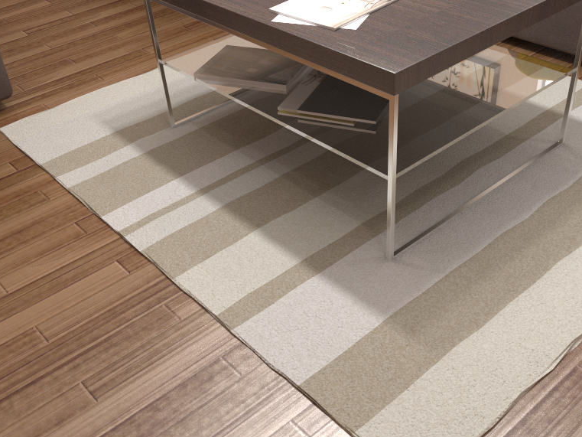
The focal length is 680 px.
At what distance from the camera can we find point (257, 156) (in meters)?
2.34

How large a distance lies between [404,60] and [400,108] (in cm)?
43

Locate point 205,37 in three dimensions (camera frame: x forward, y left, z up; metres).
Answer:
(3.25, 0.40, 0.85)

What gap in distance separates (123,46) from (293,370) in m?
2.19

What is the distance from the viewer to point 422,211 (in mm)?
2021

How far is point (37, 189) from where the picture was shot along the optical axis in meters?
2.29

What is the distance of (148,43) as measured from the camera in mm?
3244

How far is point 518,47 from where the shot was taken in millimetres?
2924

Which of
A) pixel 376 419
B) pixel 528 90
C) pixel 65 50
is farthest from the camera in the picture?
pixel 65 50

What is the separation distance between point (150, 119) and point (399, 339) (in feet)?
4.72

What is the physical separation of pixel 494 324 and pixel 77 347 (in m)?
1.03

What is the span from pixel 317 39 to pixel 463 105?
531 mm

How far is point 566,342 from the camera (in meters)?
1.57

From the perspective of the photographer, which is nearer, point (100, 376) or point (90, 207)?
point (100, 376)

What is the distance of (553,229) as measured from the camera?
6.29ft

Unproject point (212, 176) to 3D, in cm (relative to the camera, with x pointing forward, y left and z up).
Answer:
(226, 26, 14)

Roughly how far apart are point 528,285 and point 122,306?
3.49 feet

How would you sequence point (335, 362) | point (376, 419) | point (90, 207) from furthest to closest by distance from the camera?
point (90, 207), point (335, 362), point (376, 419)

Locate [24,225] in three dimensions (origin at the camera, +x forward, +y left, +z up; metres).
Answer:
(2.13, 0.83, -0.02)

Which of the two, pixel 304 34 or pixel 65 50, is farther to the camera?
pixel 65 50

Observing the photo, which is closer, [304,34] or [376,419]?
[376,419]

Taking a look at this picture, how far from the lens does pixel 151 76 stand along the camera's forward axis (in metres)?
2.93

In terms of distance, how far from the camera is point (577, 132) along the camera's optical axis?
91.4 inches
